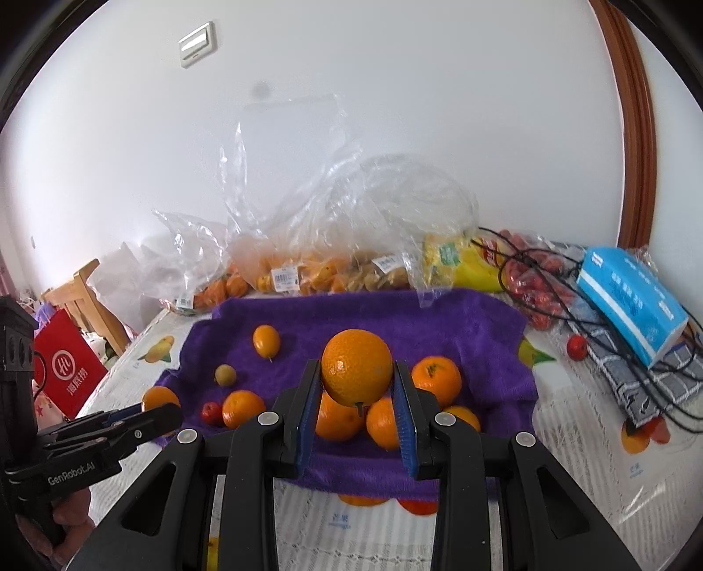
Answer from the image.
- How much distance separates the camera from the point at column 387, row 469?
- 148 millimeters.
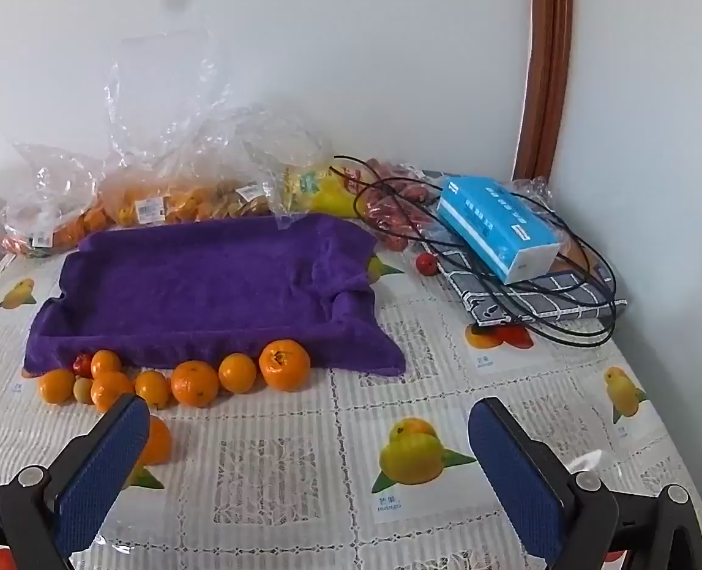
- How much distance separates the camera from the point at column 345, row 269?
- 395 millimeters.
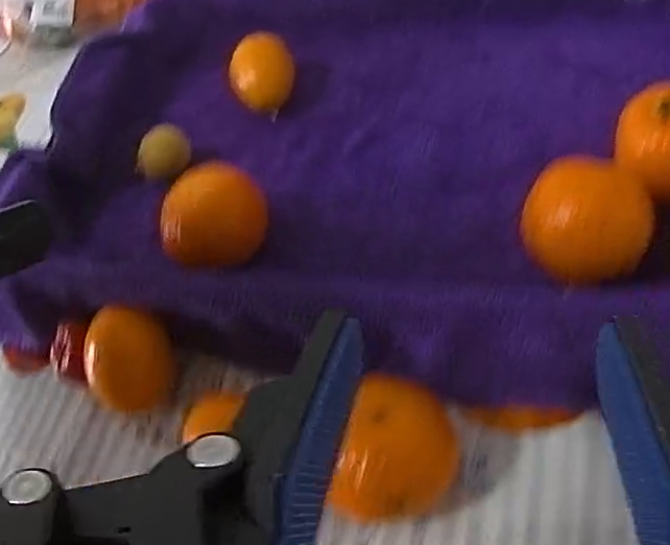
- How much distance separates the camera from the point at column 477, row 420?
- 192 millimeters.
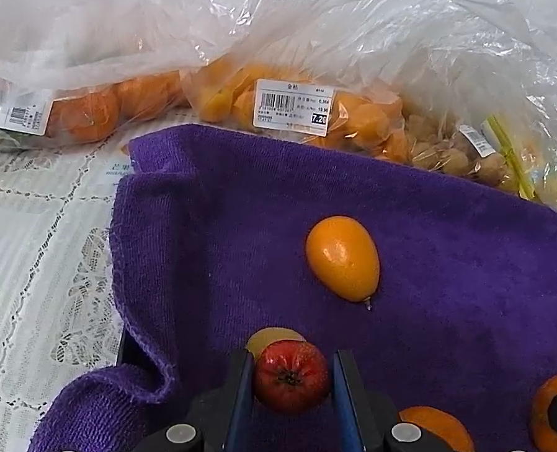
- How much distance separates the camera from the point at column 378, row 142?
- 271 millimeters.
